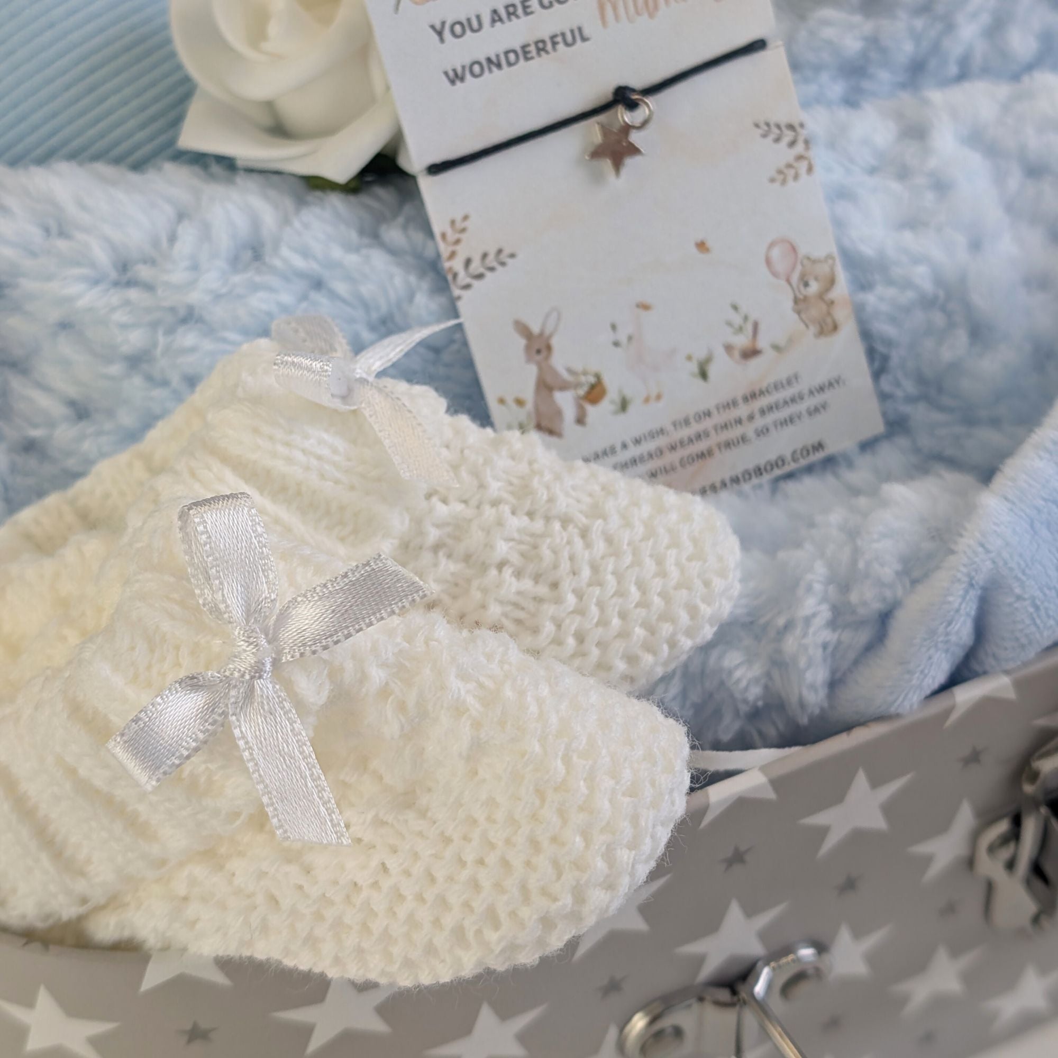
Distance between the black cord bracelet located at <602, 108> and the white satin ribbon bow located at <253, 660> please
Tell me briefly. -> They're about 12.7 cm apart.
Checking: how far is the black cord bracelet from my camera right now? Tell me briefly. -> Maybe 28.4 cm.
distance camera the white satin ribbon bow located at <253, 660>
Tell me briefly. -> Approximately 22.0 cm.
